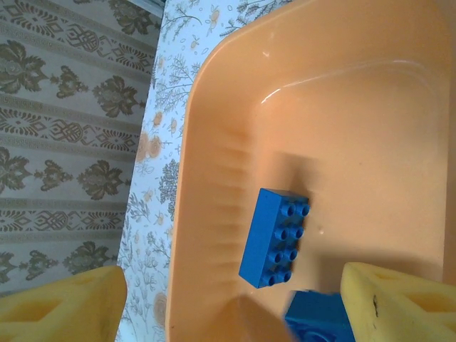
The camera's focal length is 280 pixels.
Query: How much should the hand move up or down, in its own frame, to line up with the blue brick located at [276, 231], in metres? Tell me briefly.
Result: Shift 0.039 m down.
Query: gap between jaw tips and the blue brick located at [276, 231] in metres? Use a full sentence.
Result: The straight-line distance between the gripper tips and the blue brick located at [276, 231] is 0.089 m.
